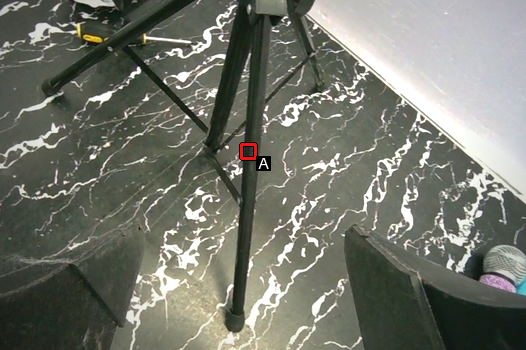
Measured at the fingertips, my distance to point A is 13.6 cm.
